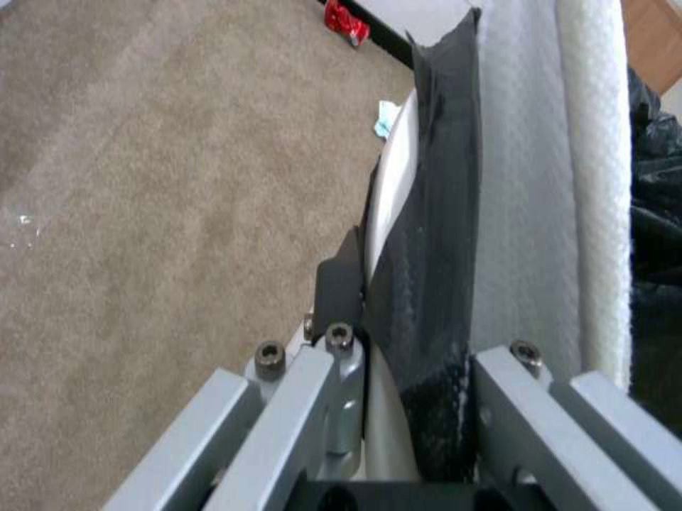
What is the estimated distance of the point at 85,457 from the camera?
0.366m

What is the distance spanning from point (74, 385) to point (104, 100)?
34.5cm

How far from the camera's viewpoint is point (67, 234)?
0.446 meters

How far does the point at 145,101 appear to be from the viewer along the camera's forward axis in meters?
0.581

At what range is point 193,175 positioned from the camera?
56.2cm

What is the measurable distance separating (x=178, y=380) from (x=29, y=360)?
0.154m

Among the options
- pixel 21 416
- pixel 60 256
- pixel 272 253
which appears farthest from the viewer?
pixel 272 253

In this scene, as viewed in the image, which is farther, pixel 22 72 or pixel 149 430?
pixel 22 72

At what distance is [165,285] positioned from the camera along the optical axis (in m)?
0.474

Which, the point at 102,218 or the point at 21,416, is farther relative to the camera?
the point at 102,218

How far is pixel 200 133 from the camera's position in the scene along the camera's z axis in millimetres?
602

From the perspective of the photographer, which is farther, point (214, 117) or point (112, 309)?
point (214, 117)

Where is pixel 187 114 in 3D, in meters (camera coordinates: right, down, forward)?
(-0.270, -0.186, 0.606)

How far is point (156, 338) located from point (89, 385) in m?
0.079

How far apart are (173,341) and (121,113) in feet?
1.002

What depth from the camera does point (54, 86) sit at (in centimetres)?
51.9

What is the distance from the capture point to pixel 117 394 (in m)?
0.401

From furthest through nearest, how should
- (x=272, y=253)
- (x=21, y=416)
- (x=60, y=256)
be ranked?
(x=272, y=253) → (x=60, y=256) → (x=21, y=416)

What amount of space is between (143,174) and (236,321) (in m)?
0.225

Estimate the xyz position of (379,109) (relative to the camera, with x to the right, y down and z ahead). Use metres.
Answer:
(0.093, -0.266, 0.842)

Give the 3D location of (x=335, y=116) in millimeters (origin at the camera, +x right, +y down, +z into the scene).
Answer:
(-11, -235, 784)

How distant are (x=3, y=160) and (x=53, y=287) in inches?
6.17

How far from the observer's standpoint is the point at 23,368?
37.3 centimetres
